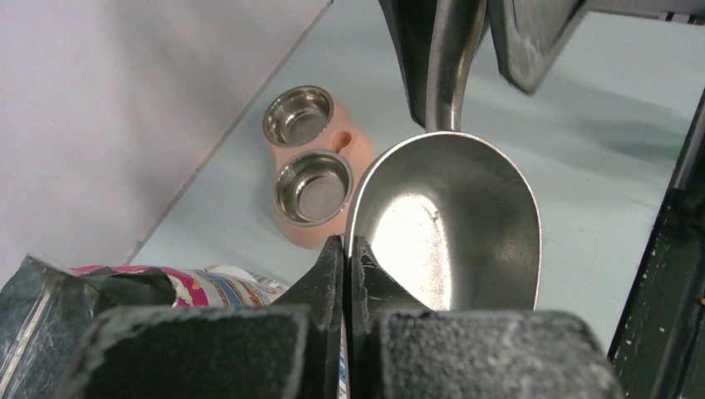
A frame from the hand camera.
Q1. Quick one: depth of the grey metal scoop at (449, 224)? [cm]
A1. Around 16.9 cm

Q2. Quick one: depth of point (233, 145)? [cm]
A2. Around 71.0 cm

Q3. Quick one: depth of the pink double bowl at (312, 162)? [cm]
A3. Around 58.7 cm

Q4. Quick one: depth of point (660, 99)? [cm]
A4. Around 52.5 cm

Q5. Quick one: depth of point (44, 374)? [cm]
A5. Around 27.1 cm

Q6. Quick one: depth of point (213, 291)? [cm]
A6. Around 26.8 cm

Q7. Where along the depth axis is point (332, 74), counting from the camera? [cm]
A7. Around 72.5 cm

